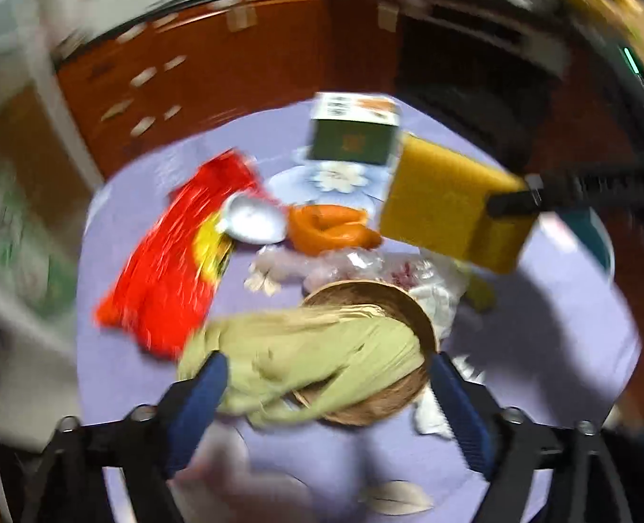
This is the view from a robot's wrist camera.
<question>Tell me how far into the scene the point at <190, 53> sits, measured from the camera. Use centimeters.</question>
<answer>The point at <190, 53> sits about 90.3 cm away.</answer>
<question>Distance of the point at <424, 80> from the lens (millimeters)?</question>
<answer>Looks like 817 mm.</answer>
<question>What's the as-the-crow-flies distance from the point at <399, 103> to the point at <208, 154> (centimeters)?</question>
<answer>Close to 36.6 cm.</answer>
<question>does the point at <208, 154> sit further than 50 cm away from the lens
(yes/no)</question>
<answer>no</answer>
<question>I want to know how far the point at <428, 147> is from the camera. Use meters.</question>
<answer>0.170 m from the camera.</answer>
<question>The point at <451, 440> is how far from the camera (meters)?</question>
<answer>The point at <451, 440> sits about 0.170 m away.</answer>
